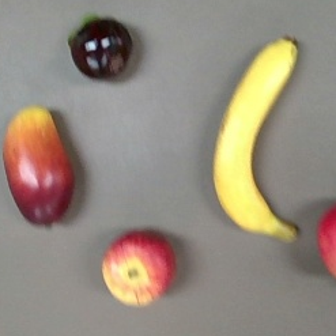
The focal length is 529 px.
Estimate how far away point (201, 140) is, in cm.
53.8
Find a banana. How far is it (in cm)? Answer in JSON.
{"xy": [249, 139], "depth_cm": 49.7}
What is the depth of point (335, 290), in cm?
52.7
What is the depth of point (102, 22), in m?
0.50
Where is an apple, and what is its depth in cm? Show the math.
Pixel: (139, 269)
Edges: (101, 268), (176, 268)
Apparent size = 176 − 101 = 75 px
Actual size ≈ 7.2 cm
Depth = focal length × actual size ÷ apparent size = 529 × 7.2 ÷ 75 = 50.8 cm
